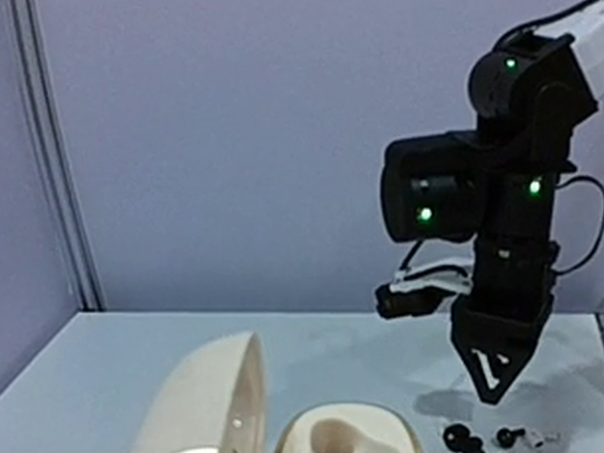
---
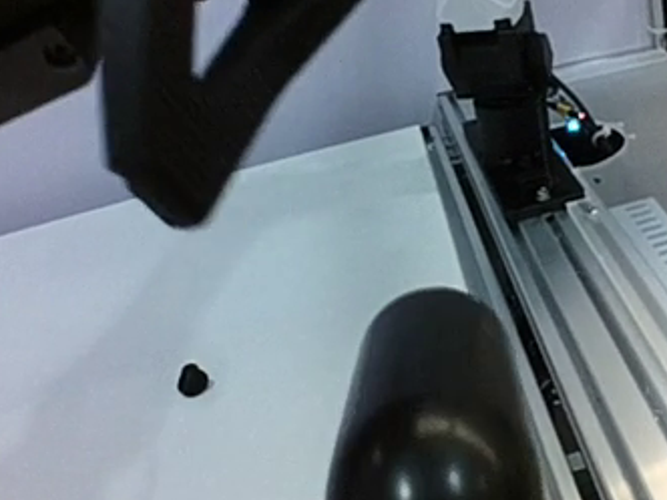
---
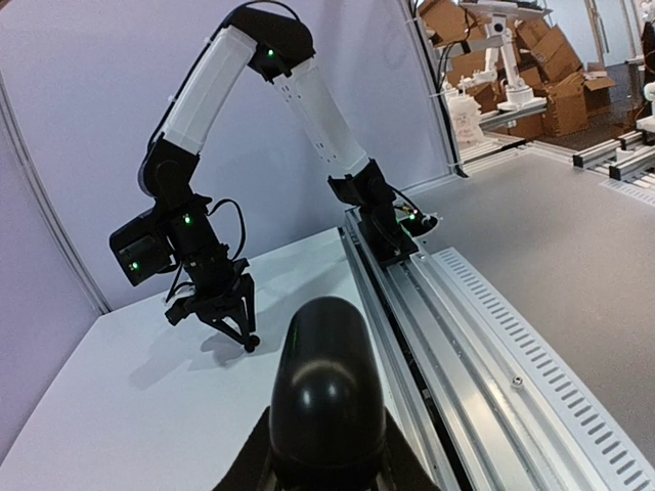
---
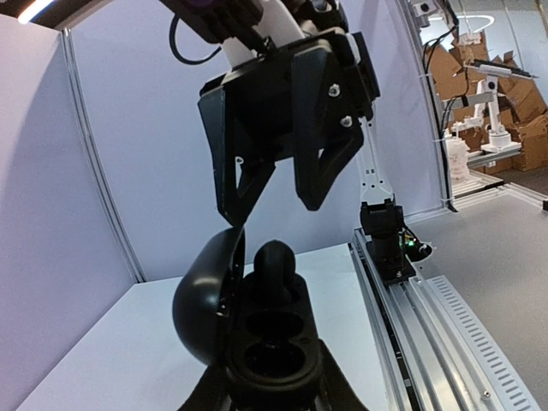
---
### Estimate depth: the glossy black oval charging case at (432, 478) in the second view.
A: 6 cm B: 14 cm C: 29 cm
A: 6 cm

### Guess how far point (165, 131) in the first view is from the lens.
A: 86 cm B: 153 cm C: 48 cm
A: 86 cm

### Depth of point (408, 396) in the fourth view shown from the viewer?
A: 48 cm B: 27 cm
B: 27 cm

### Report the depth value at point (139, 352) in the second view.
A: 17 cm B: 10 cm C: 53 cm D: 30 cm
C: 53 cm

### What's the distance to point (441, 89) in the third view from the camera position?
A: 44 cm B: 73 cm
B: 73 cm

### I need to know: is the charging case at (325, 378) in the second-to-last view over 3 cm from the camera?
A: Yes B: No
A: Yes

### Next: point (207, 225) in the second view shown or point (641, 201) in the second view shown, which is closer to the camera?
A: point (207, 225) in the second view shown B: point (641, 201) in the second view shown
B: point (641, 201) in the second view shown

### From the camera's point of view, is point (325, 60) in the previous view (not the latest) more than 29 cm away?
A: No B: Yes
B: Yes

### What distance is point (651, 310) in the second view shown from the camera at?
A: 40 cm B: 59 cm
A: 40 cm

